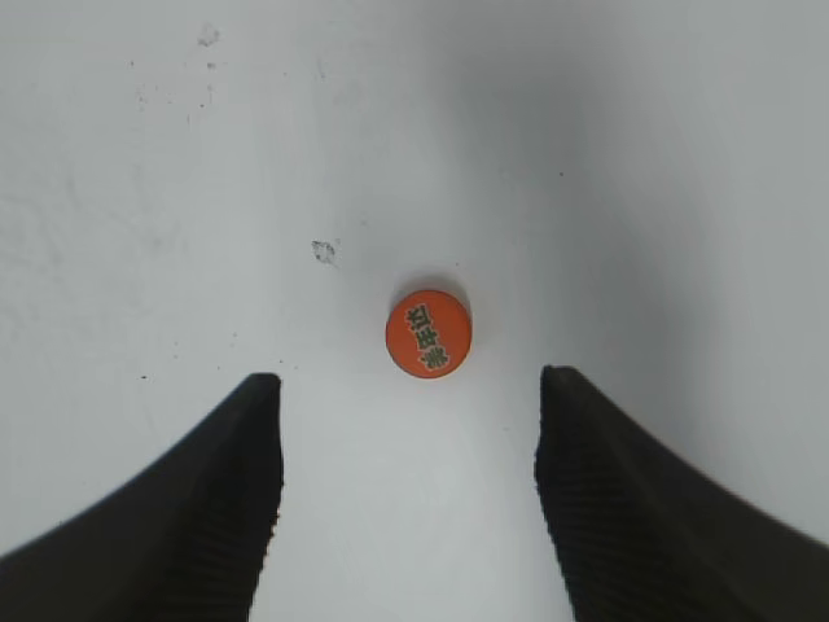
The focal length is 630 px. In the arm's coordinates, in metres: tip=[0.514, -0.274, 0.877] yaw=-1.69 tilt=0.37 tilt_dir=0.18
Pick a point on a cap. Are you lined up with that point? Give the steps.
Cap: at (428, 329)
Going straight down, the gripper lands at: (436, 350)
Offset right in the picture ≈ -0.002 m
Offset up in the picture ≈ 0.007 m
Picture right, in the arm's axes = (cos(yaw), sin(yaw)) = (cos(-1.69), sin(-1.69)) = (-0.119, -0.993)
Picture up, in the arm's axes = (-sin(yaw), cos(yaw)) = (0.993, -0.119)
Move = offset right × picture right + offset up × picture up = -0.002 × (-0.119, -0.993) + 0.007 × (0.993, -0.119) = (0.007, 0.001) m
Goal = tip + move = (0.514, -0.274) + (0.007, 0.001) = (0.521, -0.273) m
Length of the move = √(0.007² + 0.001²) = 0.007 m
Lined up (within 0.02 m)? 0.007 < 0.02, so yes
